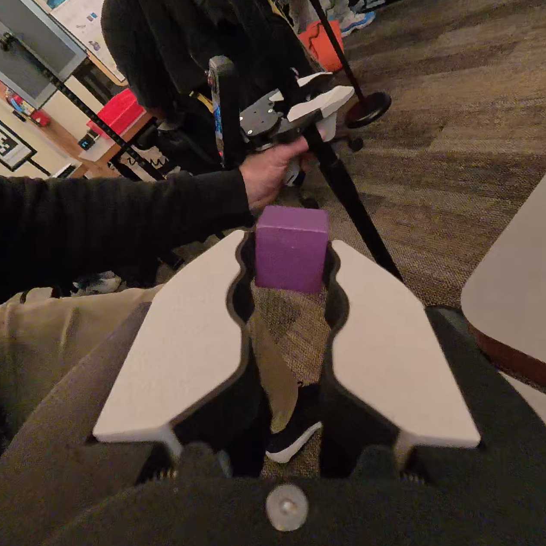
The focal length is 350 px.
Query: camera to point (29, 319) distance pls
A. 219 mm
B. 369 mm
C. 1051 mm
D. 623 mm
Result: B
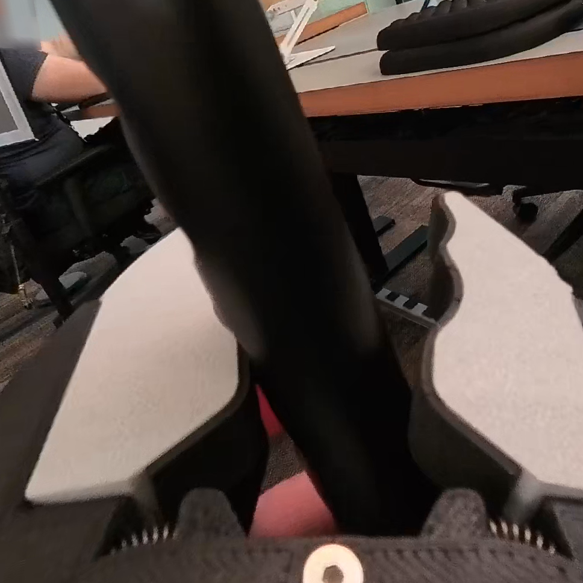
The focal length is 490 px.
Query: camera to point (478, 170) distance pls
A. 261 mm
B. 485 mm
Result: B
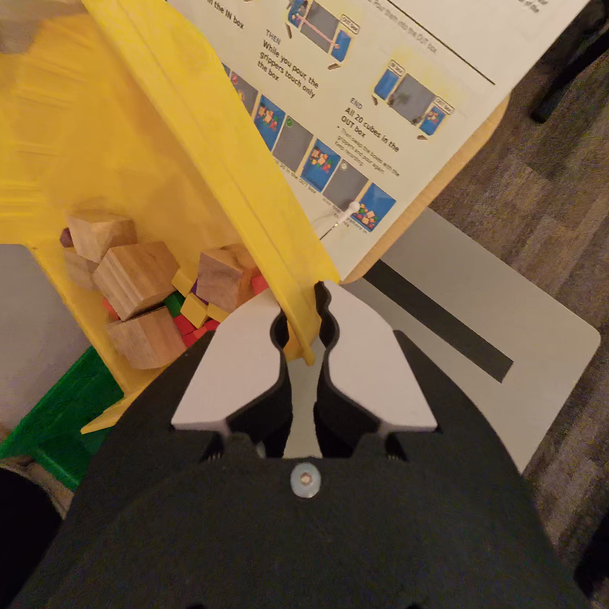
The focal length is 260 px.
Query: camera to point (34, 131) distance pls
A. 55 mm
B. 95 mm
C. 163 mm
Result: C
